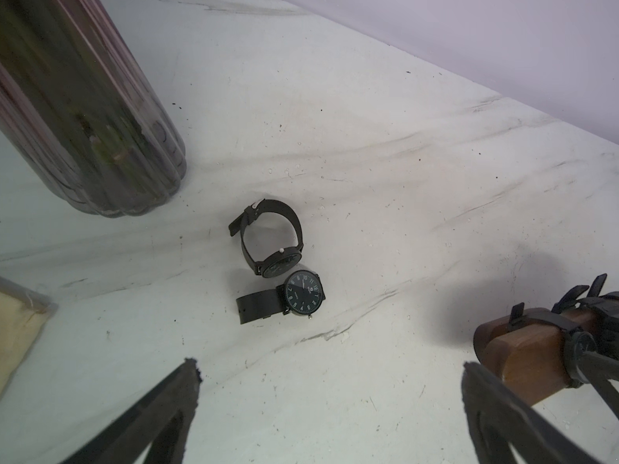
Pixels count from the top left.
Q1. Robot, how far are your fingertips from the watch @ [298, 297] (inches)? Digits only.
A1. 6.2

